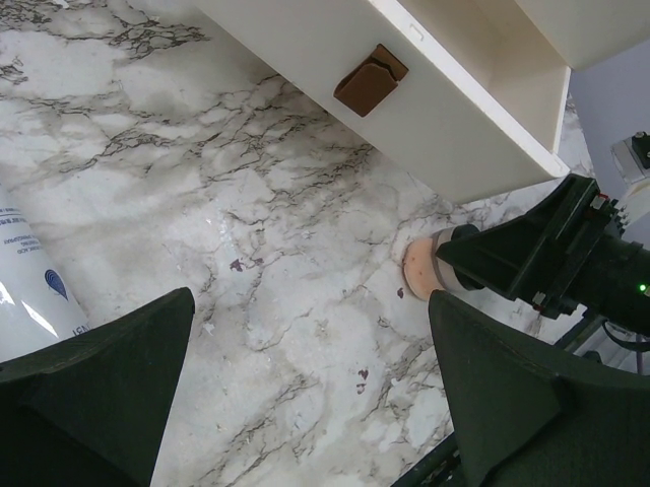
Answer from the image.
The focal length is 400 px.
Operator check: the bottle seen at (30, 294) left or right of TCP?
left
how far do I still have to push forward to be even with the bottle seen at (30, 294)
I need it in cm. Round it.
2cm
